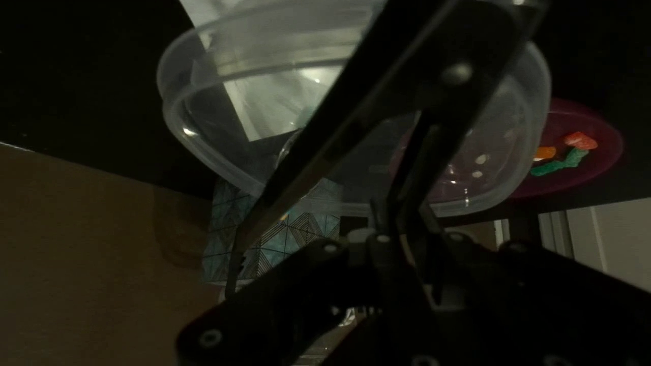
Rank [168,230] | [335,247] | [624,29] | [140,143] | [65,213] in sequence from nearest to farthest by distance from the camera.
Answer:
[335,247] < [624,29] < [140,143] < [65,213] < [168,230]

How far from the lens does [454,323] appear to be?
0.091 meters

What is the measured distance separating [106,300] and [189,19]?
39.2cm

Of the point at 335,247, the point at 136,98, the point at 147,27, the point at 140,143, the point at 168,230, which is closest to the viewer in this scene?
the point at 335,247

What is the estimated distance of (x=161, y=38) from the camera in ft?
0.788

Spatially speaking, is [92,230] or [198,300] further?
[198,300]

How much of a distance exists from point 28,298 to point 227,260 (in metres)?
0.234

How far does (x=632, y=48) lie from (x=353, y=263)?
22.1cm

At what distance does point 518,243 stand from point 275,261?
0.277m

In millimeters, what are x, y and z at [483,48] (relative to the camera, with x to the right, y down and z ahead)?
(31, -27, 74)

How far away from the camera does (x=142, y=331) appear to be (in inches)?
19.03

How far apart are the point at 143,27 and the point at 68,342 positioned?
0.390 metres

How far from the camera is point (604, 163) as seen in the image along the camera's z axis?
307 mm

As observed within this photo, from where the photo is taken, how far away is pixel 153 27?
0.232 metres

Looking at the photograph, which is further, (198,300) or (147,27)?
(198,300)

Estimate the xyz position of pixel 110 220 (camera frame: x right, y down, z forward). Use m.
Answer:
(-0.281, 0.046, 0.479)

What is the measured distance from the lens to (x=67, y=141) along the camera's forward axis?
15.69 inches

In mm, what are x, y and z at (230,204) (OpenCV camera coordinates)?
(-108, 22, 408)

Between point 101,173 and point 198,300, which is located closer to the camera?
point 101,173

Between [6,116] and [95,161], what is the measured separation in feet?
0.332

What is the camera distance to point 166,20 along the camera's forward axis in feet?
0.741

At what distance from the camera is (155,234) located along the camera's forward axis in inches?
20.24

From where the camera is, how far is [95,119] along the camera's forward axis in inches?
13.76
